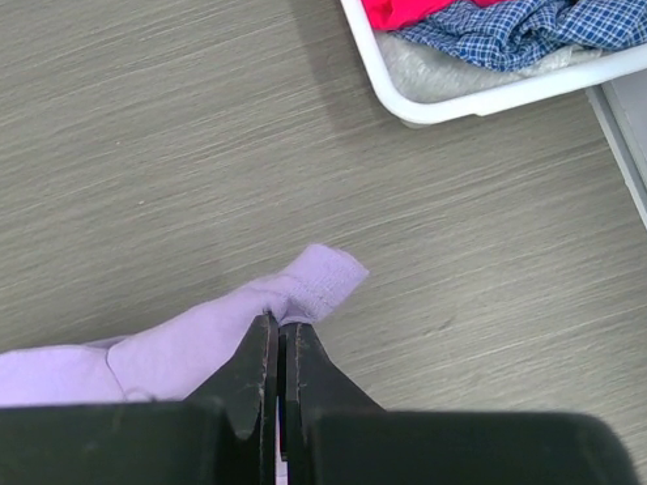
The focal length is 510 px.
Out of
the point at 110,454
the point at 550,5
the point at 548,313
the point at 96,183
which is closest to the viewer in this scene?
the point at 110,454

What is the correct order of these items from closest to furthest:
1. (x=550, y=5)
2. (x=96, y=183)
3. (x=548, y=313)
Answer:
(x=550, y=5) < (x=548, y=313) < (x=96, y=183)

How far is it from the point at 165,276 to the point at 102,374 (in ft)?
0.367

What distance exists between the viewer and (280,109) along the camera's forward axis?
0.477 metres

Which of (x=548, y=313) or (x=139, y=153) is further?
(x=139, y=153)

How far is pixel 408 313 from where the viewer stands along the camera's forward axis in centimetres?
43.5

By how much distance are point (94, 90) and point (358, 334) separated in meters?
0.338

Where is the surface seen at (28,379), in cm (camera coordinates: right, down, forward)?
(-21.8, 10.1, 36.0)

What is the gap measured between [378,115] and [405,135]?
0.101 ft

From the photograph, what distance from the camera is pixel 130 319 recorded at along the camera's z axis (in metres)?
0.437

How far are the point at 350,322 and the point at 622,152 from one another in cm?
28.1

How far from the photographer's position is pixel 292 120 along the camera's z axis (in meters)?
0.474

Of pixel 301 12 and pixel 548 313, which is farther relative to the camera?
pixel 301 12

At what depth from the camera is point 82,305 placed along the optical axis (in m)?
0.440

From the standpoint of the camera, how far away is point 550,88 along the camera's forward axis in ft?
1.203

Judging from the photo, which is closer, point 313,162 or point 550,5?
point 550,5

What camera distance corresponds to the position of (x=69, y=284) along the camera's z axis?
17.50 inches

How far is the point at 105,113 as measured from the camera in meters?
0.480

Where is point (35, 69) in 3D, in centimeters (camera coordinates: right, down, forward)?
(-28.1, -16.9, 49.1)

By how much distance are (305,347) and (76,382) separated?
0.309 m

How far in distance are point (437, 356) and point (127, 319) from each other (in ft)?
0.879

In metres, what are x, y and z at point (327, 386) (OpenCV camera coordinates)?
(0.001, 0.026, 0.092)

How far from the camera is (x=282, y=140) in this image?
471 mm
